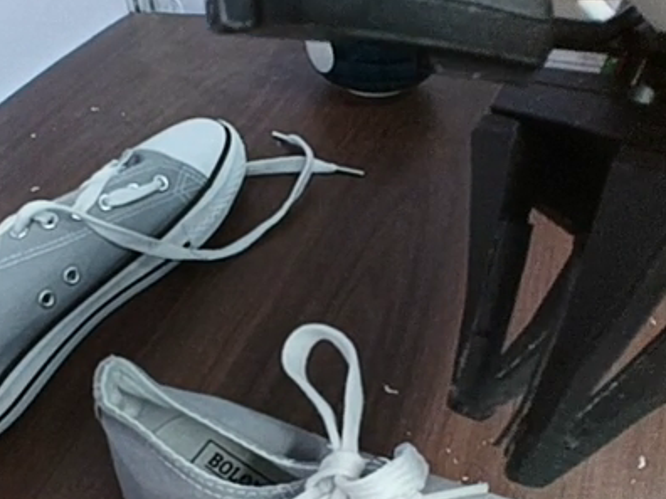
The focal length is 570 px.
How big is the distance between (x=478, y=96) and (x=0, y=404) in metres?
0.410

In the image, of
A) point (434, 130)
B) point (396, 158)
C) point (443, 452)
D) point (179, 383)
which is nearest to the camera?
point (443, 452)

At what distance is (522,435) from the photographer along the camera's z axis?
0.115 meters

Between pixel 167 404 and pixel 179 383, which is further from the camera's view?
pixel 179 383

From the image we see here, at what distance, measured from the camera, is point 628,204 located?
91 mm

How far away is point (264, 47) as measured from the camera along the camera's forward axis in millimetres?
529

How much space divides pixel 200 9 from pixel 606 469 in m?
0.695

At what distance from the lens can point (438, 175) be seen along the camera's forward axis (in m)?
0.374

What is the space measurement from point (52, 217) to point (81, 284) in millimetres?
38

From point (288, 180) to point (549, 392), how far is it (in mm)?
282

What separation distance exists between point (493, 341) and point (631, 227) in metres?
0.059

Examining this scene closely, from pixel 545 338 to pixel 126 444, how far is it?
13.6 centimetres

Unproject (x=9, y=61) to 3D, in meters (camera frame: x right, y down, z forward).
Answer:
(-0.341, -0.212, 0.519)

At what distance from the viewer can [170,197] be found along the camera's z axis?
0.982 ft

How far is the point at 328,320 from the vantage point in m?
0.287

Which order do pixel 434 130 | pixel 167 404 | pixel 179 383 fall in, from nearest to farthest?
1. pixel 167 404
2. pixel 179 383
3. pixel 434 130

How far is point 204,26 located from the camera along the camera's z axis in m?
0.585

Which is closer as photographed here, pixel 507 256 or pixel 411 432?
pixel 507 256

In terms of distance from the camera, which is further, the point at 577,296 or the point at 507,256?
the point at 507,256

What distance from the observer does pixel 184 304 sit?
11.68 inches

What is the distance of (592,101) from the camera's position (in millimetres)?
108

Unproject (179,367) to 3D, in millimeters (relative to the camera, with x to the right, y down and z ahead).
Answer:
(-76, 58, 268)

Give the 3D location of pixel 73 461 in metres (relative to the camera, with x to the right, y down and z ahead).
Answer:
(-0.120, 0.096, 0.229)
